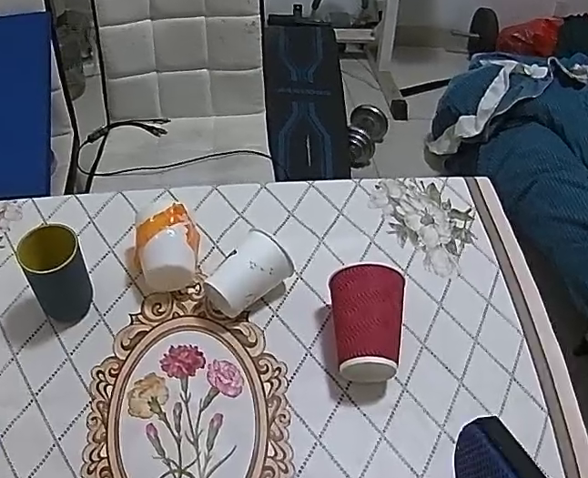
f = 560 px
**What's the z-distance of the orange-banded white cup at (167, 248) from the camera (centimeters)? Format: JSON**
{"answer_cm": 59.2}

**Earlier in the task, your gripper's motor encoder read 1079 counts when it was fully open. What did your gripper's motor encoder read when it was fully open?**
1079 counts

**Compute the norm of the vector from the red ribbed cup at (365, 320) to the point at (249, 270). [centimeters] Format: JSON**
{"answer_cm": 13.0}

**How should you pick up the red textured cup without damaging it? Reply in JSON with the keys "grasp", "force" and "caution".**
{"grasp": "close the jaws around the sides of the cup", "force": "gentle", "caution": "avoid squeezing hard enough to crush the wall"}

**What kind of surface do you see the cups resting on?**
A table with a diamond-and-flower pattern

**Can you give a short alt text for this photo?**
Four cups on a floral-patterned tabletop

